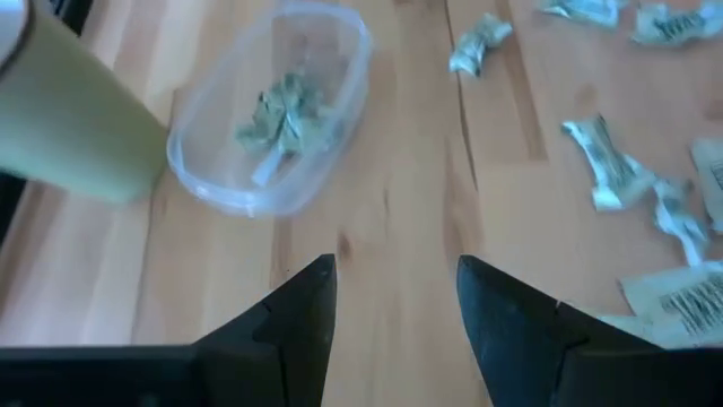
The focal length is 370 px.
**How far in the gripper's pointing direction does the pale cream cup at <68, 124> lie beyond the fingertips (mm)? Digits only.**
112

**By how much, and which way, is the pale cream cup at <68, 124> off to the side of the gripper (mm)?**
179 left

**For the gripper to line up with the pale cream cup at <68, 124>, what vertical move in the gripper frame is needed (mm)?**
29 up

